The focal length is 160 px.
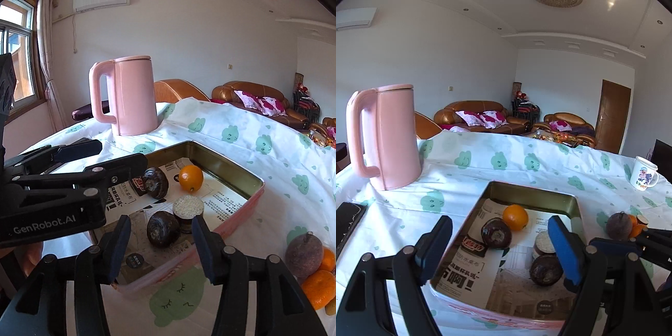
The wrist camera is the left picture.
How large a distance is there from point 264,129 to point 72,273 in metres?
0.436

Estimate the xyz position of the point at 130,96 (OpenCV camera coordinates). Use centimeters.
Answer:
(-9.1, -17.9, 36.1)

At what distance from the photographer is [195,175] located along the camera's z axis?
214 mm

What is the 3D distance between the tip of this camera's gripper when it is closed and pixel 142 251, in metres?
0.054

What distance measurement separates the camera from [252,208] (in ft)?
0.560

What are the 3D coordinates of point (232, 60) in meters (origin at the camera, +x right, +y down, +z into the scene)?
(1.188, -1.970, 2.215)

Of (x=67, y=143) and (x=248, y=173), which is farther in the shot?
(x=67, y=143)

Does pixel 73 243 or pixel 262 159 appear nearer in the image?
pixel 73 243

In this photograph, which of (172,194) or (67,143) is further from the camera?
(67,143)

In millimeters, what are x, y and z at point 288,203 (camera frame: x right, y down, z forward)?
(194, 52, 196)

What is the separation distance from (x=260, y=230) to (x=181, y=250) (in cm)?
10.5

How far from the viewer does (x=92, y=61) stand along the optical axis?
165.6cm

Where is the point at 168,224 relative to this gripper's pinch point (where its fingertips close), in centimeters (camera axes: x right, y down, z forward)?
(0.6, 0.9, 1.8)

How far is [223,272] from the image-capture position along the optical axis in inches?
2.43

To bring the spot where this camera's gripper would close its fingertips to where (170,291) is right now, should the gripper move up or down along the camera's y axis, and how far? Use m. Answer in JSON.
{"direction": "down", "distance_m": 0.069}

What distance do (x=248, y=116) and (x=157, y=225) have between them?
378 mm

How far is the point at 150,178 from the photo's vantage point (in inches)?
8.25

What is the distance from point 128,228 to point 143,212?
0.312ft

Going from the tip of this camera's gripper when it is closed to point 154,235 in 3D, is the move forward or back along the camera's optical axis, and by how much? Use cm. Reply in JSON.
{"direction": "forward", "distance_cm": 2.0}

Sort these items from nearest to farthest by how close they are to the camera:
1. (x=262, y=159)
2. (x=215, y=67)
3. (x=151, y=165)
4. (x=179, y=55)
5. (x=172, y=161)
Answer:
1. (x=151, y=165)
2. (x=172, y=161)
3. (x=262, y=159)
4. (x=179, y=55)
5. (x=215, y=67)

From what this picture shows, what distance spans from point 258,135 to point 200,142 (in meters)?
0.151

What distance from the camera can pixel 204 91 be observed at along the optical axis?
7.961ft

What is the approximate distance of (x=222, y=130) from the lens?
0.388 m

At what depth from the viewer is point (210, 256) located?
7.2cm

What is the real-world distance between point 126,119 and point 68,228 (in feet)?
1.203

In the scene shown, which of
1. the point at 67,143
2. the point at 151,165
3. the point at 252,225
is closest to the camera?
the point at 252,225

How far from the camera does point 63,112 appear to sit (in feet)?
5.403
